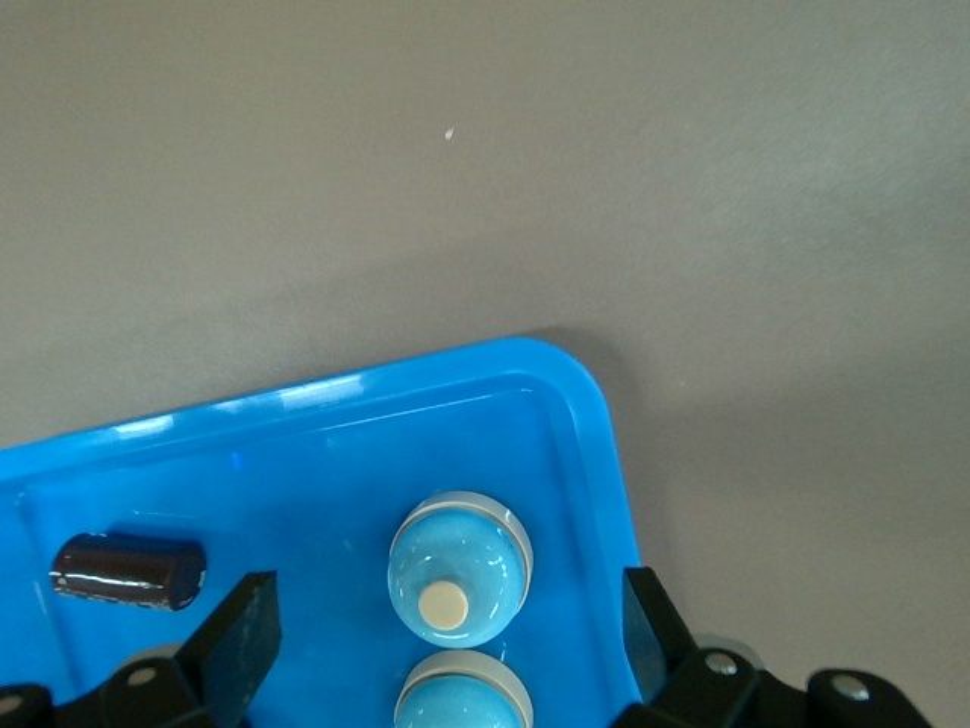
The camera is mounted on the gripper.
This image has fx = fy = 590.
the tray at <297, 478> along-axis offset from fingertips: 11.5 cm.
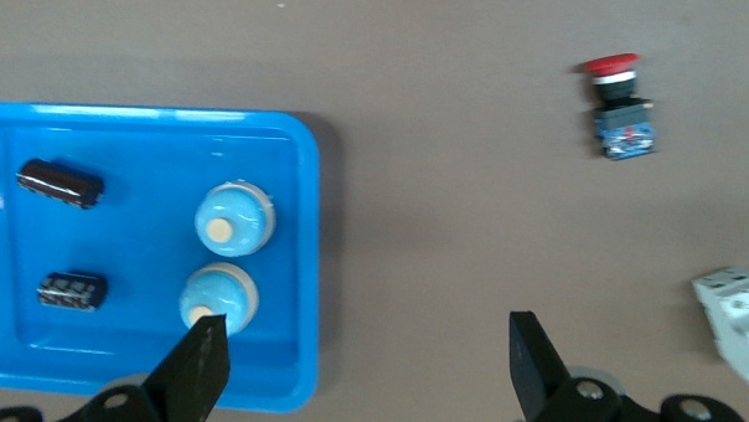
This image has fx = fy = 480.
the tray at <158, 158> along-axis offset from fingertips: 27.1 cm.
